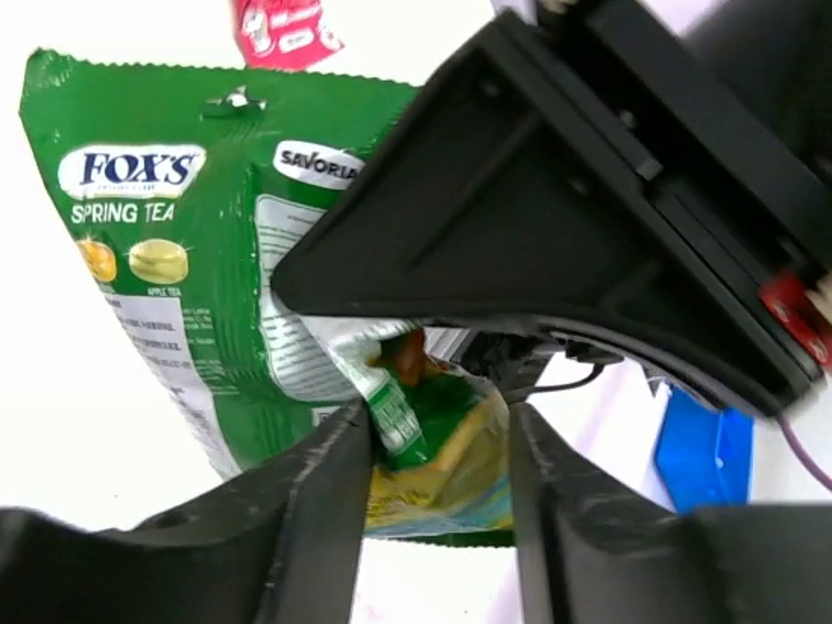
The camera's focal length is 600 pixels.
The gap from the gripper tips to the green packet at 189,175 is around 8.3 cm.
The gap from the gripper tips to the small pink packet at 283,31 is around 35.9 cm.
